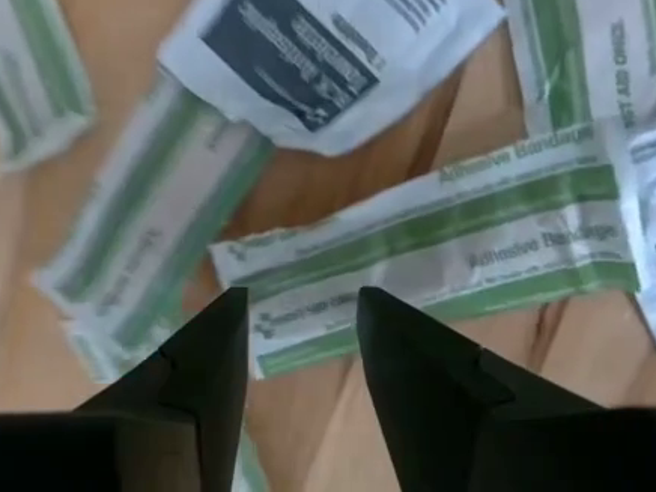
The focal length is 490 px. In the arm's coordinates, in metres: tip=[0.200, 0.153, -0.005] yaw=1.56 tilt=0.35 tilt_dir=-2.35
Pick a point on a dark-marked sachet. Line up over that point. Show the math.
Dark-marked sachet: at (330, 42)
Spot straight below the gripper: (317, 295)
Gap right in the picture ≈ 0.002 m
Gap up in the picture ≈ 0.058 m
Picture right, in the arm's axes = (cos(yaw), sin(yaw)) = (cos(1.56), sin(1.56)) = (0.011, 1.000)
Picture up, in the arm's axes = (-sin(yaw), cos(yaw)) = (-1.000, 0.011)
Move = gap right · picture right + gap up · picture up = 0.002 · (0.011, 1.000) + 0.058 · (-1.000, 0.011) = (-0.058, 0.003) m
New position = tip + move = (0.200, 0.153) + (-0.058, 0.003) = (0.142, 0.156) m
Distance to move = √((-0.058)² + 0.003²) = 0.058 m
Lined up before moving (within 0.02 m)? 0.058 ≥ 0.02, so no
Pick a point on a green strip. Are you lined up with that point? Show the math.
Green strip: at (434, 258)
Spot straight below the gripper: (317, 295)
Gap right in the picture ≈ 0.026 m
Gap up in the picture ≈ 0.010 m
Picture right, in the arm's axes = (cos(yaw), sin(yaw)) = (cos(1.56), sin(1.56)) = (0.011, 1.000)
Picture up, in the arm's axes = (-sin(yaw), cos(yaw)) = (-1.000, 0.011)
Move = gap right · picture right + gap up · picture up = 0.026 · (0.011, 1.000) + 0.010 · (-1.000, 0.011) = (-0.010, 0.026) m
New position = tip + move = (0.200, 0.153) + (-0.010, 0.026) = (0.190, 0.179) m
Distance to move = √((-0.010)² + 0.026²) = 0.028 m
Lined up (within 0.02 m)? 0.028 ≥ 0.02, so no
